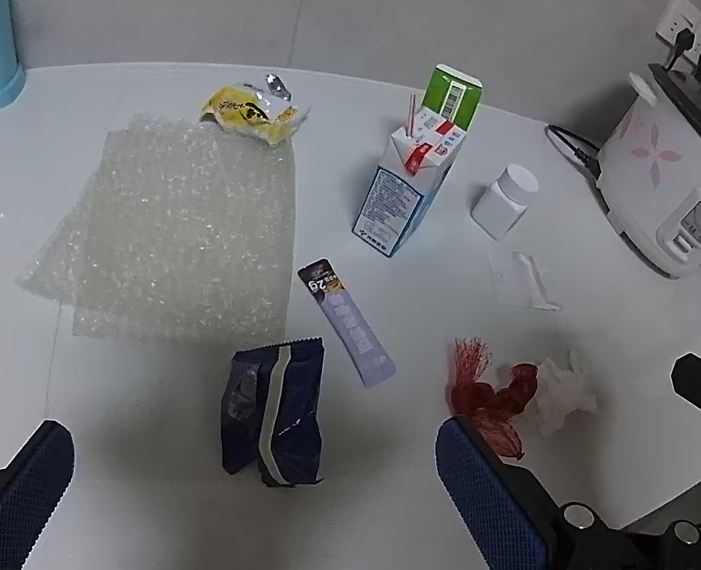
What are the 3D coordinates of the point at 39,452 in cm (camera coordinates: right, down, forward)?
(-6.4, 3.6, 7.4)

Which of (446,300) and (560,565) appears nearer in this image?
(560,565)

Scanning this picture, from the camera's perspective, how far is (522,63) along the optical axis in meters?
0.53

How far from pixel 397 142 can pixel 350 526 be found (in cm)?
25.2

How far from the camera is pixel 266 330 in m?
0.31

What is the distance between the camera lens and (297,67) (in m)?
0.50

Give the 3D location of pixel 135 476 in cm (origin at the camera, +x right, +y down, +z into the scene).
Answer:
(-12.4, 11.5, 22.8)

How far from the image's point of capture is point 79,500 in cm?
20.8

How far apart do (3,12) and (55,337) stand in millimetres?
352

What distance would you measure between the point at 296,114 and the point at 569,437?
0.39 m

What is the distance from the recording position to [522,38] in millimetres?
498

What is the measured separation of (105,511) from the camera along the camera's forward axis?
21.1 centimetres

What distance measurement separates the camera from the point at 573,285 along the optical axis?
44.2cm

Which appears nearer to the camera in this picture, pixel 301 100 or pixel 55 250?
pixel 55 250

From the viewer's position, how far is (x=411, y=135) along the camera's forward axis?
30.1cm

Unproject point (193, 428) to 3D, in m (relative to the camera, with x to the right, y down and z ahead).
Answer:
(-0.095, 0.089, 0.256)

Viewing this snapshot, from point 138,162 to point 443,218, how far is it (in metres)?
0.29

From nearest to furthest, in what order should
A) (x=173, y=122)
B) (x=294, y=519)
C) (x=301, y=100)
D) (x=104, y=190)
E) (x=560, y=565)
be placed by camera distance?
(x=560, y=565) < (x=294, y=519) < (x=104, y=190) < (x=173, y=122) < (x=301, y=100)

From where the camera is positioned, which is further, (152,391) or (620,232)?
(620,232)

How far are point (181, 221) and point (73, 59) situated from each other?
292 millimetres

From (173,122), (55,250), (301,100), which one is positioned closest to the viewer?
(55,250)

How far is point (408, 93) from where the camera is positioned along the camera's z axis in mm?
545

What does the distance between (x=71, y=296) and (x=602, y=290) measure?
0.52 meters
